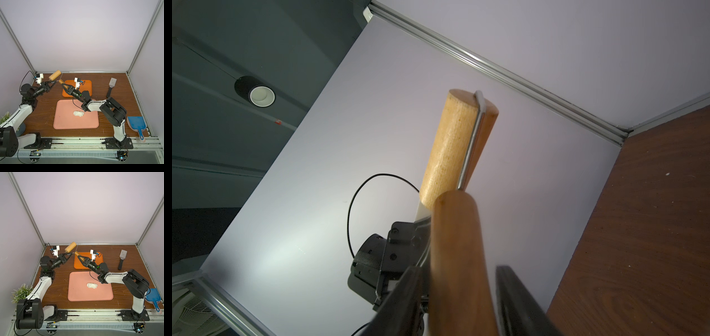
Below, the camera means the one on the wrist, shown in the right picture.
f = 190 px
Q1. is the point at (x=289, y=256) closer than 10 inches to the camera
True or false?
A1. False

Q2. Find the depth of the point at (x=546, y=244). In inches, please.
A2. Somewhere near 22.4 inches.

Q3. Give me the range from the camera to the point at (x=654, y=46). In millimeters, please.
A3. Somewhere near 381 millimeters.

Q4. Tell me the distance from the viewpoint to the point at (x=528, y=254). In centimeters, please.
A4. Roughly 56.7 centimeters.

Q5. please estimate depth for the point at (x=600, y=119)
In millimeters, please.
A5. 610 millimeters, roughly.

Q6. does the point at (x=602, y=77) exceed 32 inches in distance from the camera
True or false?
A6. False

